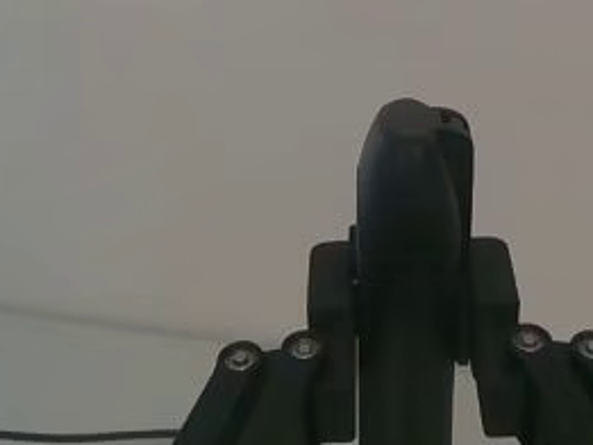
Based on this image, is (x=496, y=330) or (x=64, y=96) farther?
(x=64, y=96)

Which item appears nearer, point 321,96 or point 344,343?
point 344,343

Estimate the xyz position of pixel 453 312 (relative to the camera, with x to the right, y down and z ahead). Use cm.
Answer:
(2.8, 1.6, 15.9)

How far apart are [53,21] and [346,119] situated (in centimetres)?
21.4

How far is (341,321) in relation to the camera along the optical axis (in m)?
0.159

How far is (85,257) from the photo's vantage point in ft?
2.223

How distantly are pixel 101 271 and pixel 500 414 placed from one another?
55.4 cm

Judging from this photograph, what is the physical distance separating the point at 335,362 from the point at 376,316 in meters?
0.011

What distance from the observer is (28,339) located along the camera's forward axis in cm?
65.6

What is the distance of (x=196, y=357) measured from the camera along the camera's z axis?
23.73 inches

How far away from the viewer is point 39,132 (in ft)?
2.114

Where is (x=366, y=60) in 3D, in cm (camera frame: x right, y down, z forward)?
(4.2, -9.7, 52.6)

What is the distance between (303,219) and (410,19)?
0.498ft

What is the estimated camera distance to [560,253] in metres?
0.533

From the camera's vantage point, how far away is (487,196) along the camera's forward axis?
537 mm

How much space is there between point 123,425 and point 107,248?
16.1 centimetres

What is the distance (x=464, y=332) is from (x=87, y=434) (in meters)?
0.409

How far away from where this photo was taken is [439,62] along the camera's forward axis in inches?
20.16

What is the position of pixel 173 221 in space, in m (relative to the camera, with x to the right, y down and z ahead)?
(-0.083, -0.002, 0.630)

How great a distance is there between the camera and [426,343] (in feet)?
0.522
